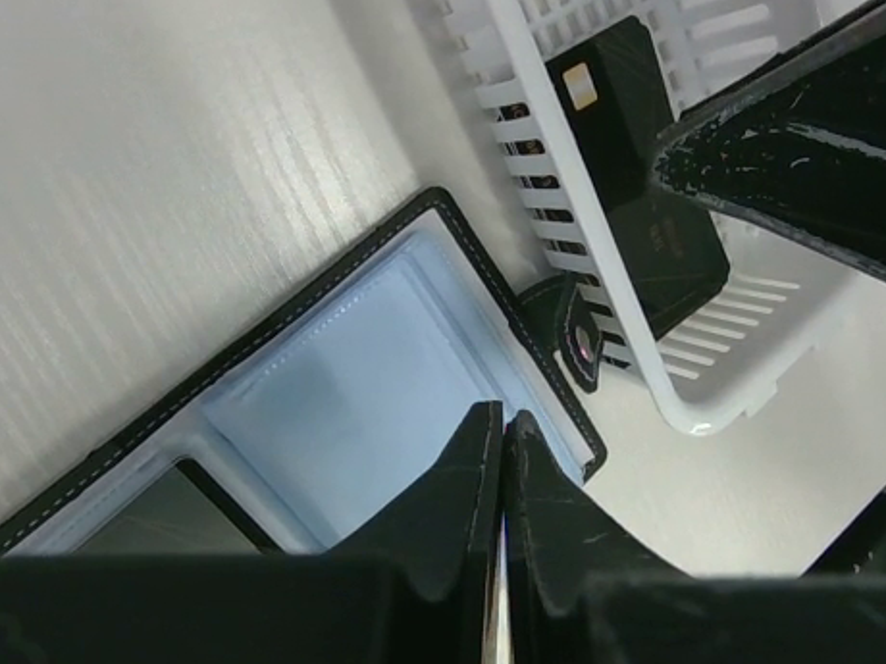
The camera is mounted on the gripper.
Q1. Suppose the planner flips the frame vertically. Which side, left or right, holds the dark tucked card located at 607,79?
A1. Right

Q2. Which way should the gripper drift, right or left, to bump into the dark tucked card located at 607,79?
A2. Right

